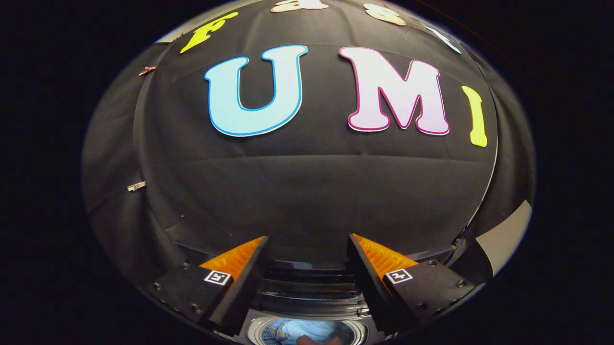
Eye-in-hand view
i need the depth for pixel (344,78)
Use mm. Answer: 329 millimeters
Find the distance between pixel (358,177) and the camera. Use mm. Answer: 427 millimeters
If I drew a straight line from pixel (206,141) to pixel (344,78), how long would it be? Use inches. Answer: 18.0 inches
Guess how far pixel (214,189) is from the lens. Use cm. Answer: 46.2 centimeters
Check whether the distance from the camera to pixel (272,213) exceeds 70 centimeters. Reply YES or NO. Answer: NO
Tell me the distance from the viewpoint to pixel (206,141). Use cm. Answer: 40.1 centimeters
